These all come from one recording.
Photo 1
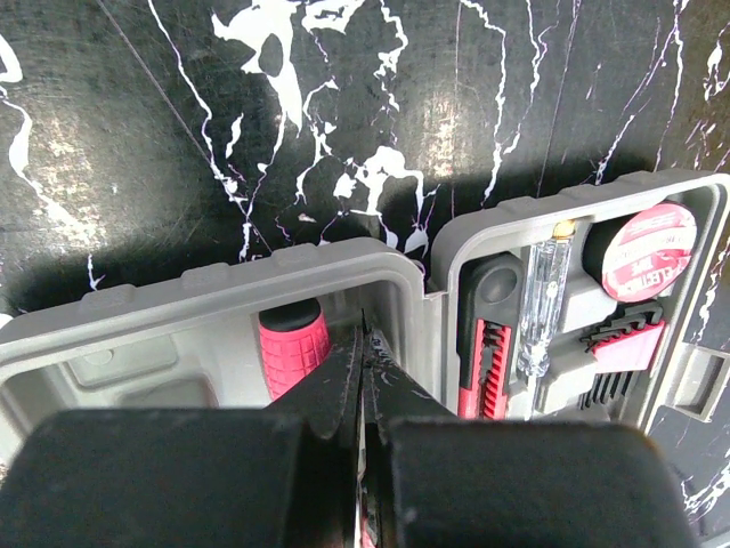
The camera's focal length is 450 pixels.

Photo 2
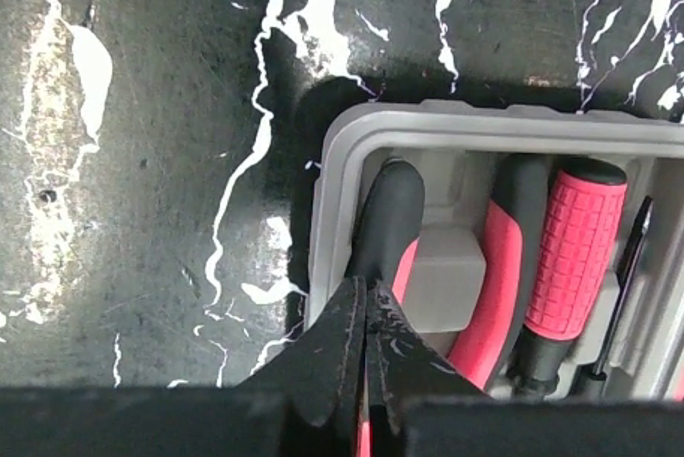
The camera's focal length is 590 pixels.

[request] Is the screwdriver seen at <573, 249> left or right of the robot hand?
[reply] right
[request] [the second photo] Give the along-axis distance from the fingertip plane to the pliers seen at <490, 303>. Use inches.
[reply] around 0.5 inches
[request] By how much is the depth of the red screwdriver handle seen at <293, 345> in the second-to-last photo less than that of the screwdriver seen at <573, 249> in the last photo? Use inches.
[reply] 1.6 inches
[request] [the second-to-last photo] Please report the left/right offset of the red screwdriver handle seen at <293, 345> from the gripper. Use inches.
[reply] left 0.8 inches
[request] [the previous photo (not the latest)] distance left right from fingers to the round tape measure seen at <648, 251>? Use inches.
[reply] right 4.3 inches
